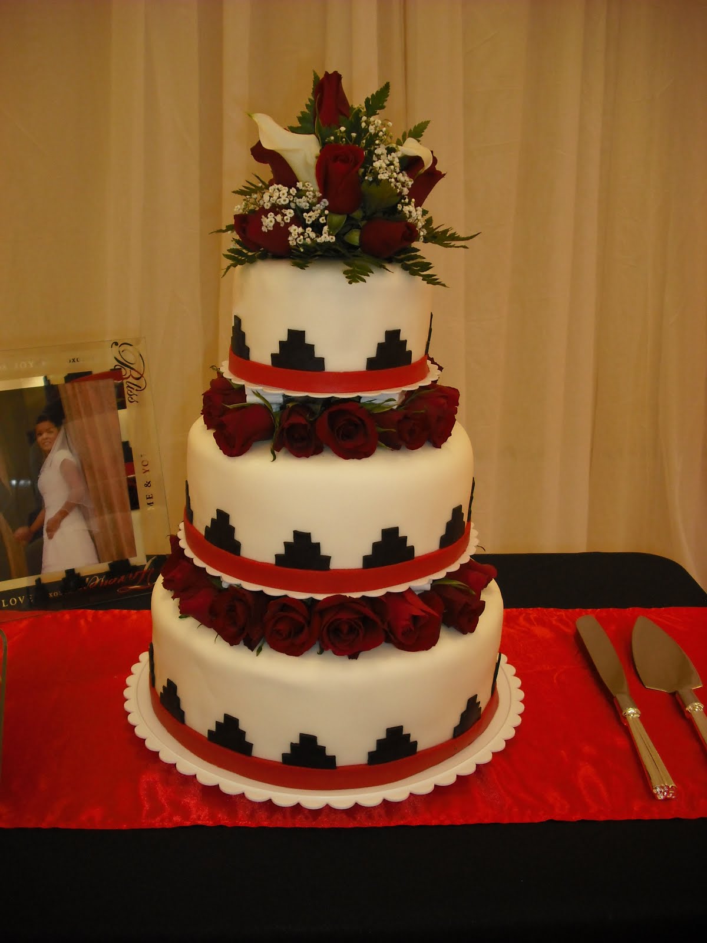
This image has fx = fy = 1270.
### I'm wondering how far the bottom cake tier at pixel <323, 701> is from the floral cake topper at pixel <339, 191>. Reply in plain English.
The distance separating the floral cake topper at pixel <339, 191> and the bottom cake tier at pixel <323, 701> is roughly 0.432 meters.

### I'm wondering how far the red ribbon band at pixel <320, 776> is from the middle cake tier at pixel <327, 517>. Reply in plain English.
The distance separating the middle cake tier at pixel <327, 517> and the red ribbon band at pixel <320, 776> is roughly 0.231 meters.

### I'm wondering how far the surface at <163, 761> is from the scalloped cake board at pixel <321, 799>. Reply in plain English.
The distance separating the scalloped cake board at pixel <321, 799> and the surface at <163, 761> is roughly 0.155 meters.

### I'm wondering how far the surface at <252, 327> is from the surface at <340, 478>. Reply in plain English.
The distance separating the surface at <340, 478> and the surface at <252, 327> is roughly 0.163 meters.

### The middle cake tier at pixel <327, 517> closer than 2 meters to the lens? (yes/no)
yes

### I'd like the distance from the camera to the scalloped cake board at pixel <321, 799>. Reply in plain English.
In camera coordinates, the scalloped cake board at pixel <321, 799> has a depth of 1.100 meters.

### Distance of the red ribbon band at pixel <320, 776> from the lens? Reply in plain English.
The estimated depth of the red ribbon band at pixel <320, 776> from the camera is 1.114 meters.

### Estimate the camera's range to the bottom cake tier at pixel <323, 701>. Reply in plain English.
The bottom cake tier at pixel <323, 701> has a depth from the camera of 1.093 meters.

